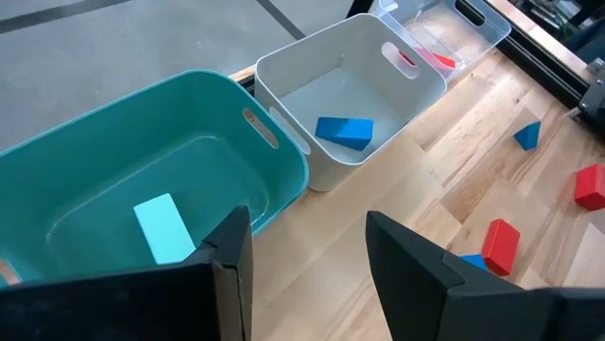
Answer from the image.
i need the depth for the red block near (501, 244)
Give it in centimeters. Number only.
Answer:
34.7
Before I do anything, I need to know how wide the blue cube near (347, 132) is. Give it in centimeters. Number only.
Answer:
3.2
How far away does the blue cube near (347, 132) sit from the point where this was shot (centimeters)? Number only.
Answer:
35.9
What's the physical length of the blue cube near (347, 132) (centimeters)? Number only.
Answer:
6.6
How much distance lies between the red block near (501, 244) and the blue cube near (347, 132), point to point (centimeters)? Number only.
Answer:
21.8
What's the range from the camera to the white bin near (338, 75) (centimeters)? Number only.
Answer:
41.4
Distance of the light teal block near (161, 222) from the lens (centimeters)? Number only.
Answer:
24.2
